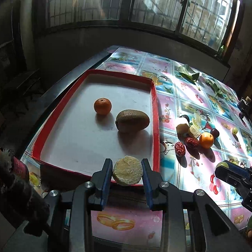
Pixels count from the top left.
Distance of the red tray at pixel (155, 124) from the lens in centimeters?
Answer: Roughly 22.2 cm.
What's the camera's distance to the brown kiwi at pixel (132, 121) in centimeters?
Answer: Its depth is about 19.7 cm.
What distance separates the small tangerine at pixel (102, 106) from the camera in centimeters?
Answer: Its depth is about 22.7 cm.
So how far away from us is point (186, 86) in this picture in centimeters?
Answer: Close to 39.9 cm.
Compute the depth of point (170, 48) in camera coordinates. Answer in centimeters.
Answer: 104.6 cm.
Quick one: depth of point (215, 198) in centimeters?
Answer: 15.2 cm or so.
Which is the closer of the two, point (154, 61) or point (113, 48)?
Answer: I'd say point (154, 61).
